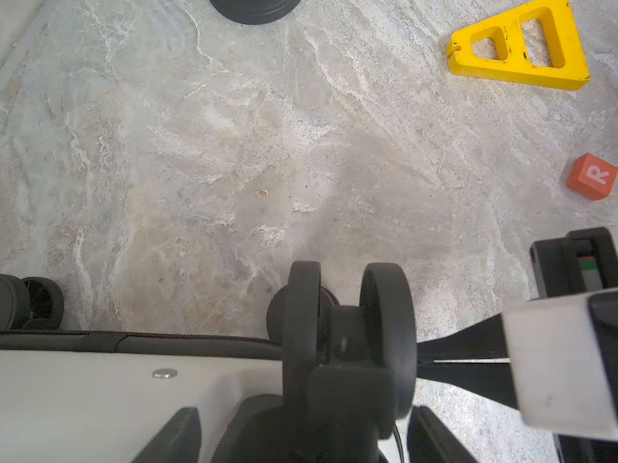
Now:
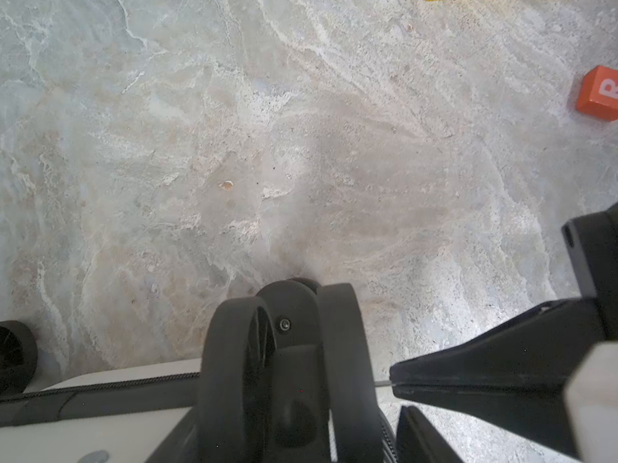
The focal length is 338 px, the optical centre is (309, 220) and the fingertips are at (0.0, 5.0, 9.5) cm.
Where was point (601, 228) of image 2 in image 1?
[552, 248]
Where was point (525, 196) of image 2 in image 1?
[517, 249]
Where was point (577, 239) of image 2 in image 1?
[536, 255]
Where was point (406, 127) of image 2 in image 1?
[424, 173]
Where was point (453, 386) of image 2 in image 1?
[452, 363]
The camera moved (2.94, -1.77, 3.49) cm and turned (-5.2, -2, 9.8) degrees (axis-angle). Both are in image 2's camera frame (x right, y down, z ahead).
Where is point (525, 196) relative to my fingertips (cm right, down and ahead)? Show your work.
Same point in image 1: (517, 249)
Lens distortion: small, but non-square pixels can throw off triangulation
Depth ≈ 26.4 cm
Right of the camera = (x - centre x) × depth / focal length = (525 - 309) × 26.4 / 338 = 16.9 cm
Down from the camera = (y - centre y) × depth / focal length = (196 - 220) × 26.4 / 338 = -1.9 cm
From the fingertips = (right, down, depth) - fingertips = (16.9, -1.9, 26.4) - (0.0, 5.0, 9.5) = (16.9, -6.9, 16.9) cm
Would the fingertips close on that exact spot? no
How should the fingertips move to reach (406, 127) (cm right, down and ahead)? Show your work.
Same point in image 1: (424, 173)
Lens distortion: small
With the camera's turn undone = (424, 173) rotated by (5.2, 2, -9.8) degrees = (427, 120)
Shift in x = 427 - 406 = 21 px
Pixels from centre = 427 - 309 = 118 px
Depth = (focal length × move right - pixels from centre × move ahead) / shift = (338 × 2.94 - 118 × 3.49) / 21 = (993.72 - 411.82) / 21 = 581.9 / 21 = 27.7 cm
Right of the camera ≈ 7.9 cm
Down from the camera ≈ -7.1 cm
From the fingertips = (right, down, depth) - fingertips = (7.9, -7.1, 27.7) - (0.0, 5.0, 9.5) = (7.9, -12.1, 18.2) cm
Would the fingertips close on that exact spot? no
